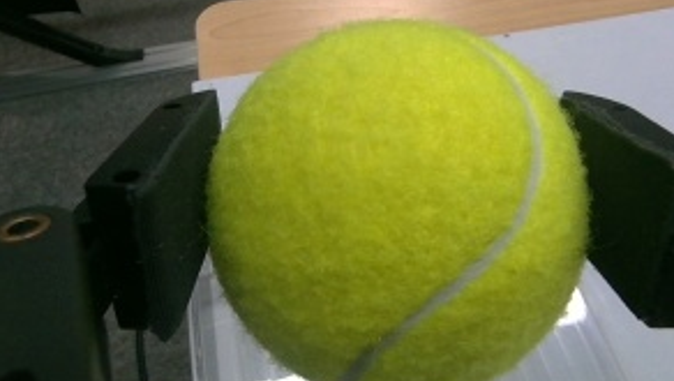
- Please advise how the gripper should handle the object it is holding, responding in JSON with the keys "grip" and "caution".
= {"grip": "Hold it with moderate, even pressure from both sides.", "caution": "Keep it from rolling away by releasing it slowly over a stable surface or container."}
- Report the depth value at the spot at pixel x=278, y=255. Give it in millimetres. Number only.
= 84
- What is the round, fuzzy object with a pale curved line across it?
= A tennis ball
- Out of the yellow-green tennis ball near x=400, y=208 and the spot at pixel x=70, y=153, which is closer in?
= yellow-green tennis ball near x=400, y=208
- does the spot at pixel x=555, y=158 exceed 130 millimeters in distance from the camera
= no
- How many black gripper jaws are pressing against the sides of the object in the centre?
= There are two black gripper jaws.
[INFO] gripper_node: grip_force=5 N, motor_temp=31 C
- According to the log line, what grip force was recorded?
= The recorded grip force was 5 N.
